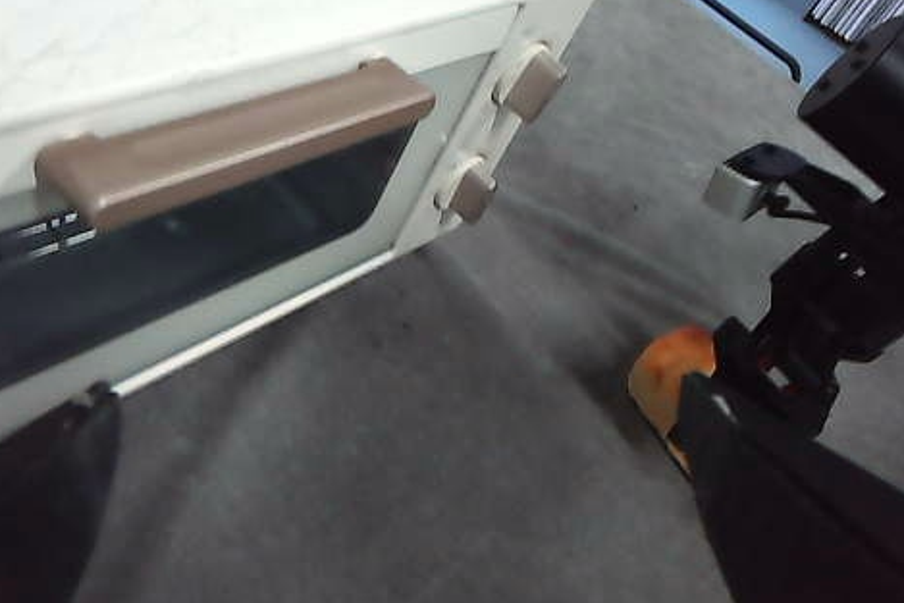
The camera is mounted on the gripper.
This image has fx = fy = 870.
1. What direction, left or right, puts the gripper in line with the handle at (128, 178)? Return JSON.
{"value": "left"}
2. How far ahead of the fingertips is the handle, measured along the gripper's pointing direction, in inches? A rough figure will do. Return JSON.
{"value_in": 5}
